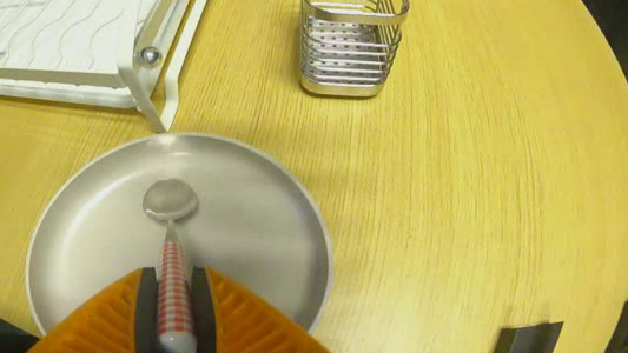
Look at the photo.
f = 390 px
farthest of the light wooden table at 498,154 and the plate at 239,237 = The light wooden table.
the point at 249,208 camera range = 24.0 cm.
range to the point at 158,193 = 23.2 cm.
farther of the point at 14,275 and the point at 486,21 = The point at 486,21.
